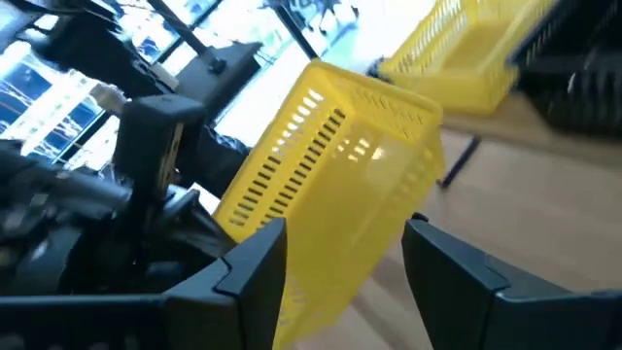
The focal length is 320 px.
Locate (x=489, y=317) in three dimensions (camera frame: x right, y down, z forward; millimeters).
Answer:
(34, 28, 62)

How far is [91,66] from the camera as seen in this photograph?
0.39 meters

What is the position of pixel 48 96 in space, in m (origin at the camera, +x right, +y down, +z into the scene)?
(-2.326, -0.694, 2.706)

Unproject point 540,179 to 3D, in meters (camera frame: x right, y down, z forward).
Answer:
(0.263, 0.003, 0.365)

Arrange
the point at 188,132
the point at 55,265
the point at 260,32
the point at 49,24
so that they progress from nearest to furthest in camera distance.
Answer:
the point at 55,265, the point at 188,132, the point at 49,24, the point at 260,32

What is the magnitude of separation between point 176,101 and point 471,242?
1.137 feet

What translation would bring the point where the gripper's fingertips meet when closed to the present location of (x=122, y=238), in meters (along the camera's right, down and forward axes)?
(-0.115, 0.015, 0.060)

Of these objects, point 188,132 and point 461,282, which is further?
point 188,132

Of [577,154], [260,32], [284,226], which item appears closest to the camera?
[284,226]

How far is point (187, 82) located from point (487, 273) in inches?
47.74

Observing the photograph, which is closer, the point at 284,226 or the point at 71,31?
the point at 284,226

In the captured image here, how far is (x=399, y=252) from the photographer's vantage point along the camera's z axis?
41.6 centimetres

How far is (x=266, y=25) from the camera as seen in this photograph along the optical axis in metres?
2.85

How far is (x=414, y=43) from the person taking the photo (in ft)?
1.20

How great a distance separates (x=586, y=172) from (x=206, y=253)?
39.6cm

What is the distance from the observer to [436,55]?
0.38 metres

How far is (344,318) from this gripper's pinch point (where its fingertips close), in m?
0.34

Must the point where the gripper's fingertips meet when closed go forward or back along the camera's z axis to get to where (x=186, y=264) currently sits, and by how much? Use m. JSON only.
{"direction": "forward", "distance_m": 0.076}

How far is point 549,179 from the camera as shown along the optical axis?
14.15 inches

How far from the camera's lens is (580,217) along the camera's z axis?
320 millimetres

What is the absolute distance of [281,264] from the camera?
0.09 metres

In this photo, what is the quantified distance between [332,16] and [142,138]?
10.407ft

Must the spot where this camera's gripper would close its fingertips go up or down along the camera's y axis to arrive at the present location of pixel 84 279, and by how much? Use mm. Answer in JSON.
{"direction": "down", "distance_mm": 29}

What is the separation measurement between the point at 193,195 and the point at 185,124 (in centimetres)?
5.0

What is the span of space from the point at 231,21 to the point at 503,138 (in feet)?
9.95

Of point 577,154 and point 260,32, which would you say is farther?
point 260,32

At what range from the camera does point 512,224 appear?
1.163 feet
